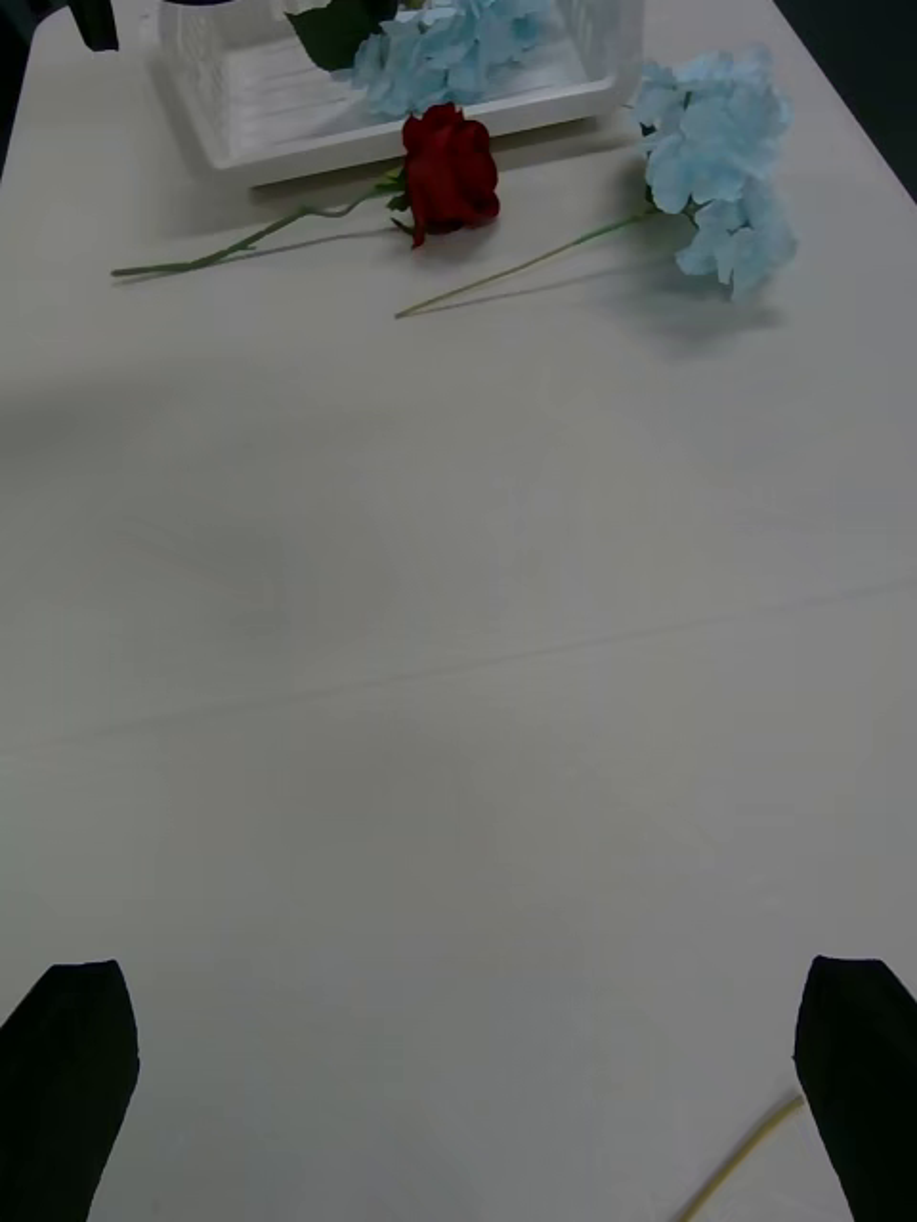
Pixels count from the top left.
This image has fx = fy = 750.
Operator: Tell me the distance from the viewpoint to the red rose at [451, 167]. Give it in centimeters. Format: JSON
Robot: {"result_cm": 53.4}
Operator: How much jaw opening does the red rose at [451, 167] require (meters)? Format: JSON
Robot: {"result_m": 0.068}
